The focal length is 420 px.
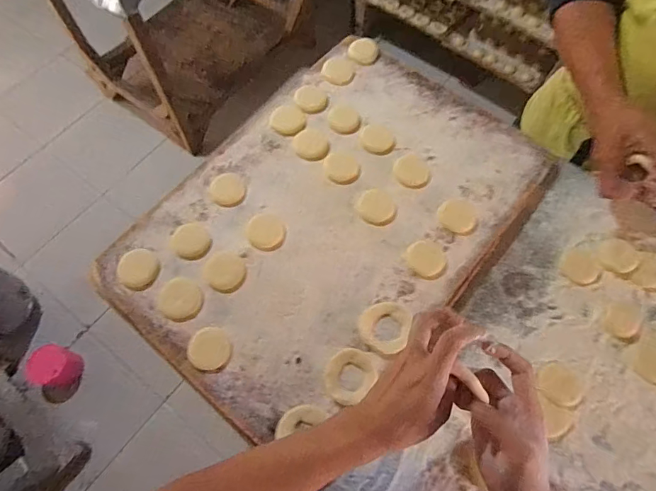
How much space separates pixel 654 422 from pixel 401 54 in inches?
65.62

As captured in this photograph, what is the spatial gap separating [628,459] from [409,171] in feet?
1.551

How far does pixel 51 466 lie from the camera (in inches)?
50.08

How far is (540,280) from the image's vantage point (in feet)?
2.012

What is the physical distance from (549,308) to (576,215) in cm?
16.5

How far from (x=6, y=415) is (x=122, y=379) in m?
0.341

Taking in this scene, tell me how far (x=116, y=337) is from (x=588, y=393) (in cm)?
143.6

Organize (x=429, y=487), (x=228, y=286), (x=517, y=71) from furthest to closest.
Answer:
(x=517, y=71) > (x=228, y=286) > (x=429, y=487)

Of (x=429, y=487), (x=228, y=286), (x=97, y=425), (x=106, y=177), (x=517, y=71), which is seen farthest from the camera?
(x=106, y=177)

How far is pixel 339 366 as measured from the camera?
0.544 m

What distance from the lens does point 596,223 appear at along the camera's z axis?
2.124 ft

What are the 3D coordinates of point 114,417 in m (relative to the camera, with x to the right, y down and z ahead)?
(-0.710, 0.573, 1.397)

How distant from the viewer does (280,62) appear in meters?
2.079

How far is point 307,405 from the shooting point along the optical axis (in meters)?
0.516

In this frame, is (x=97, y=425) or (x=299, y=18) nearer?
(x=97, y=425)

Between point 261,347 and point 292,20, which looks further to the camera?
point 292,20

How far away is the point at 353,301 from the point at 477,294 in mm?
182

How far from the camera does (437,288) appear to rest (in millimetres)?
585

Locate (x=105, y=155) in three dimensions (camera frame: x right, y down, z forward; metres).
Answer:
(-1.005, -0.407, 1.895)

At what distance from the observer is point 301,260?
23.77 inches

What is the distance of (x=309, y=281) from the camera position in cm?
59.2

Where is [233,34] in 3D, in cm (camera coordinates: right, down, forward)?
(-44.0, -98.3, 195.4)

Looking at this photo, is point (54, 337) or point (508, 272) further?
point (54, 337)
